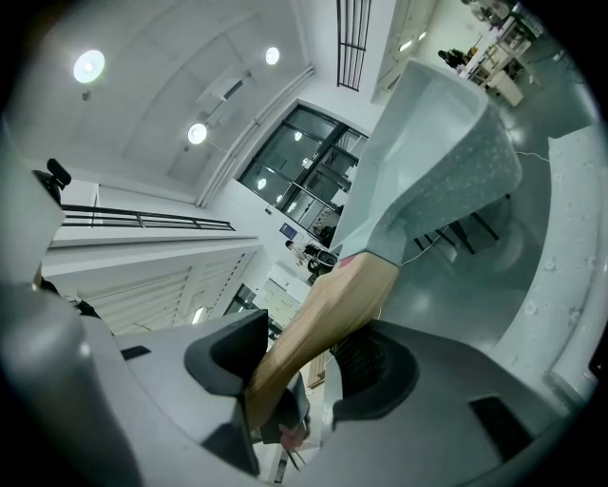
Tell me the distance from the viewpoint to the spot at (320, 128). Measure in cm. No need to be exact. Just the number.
415
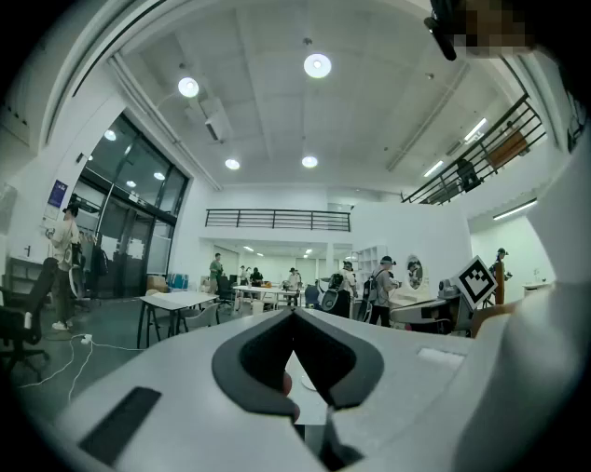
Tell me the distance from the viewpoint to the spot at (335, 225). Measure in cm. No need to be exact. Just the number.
563
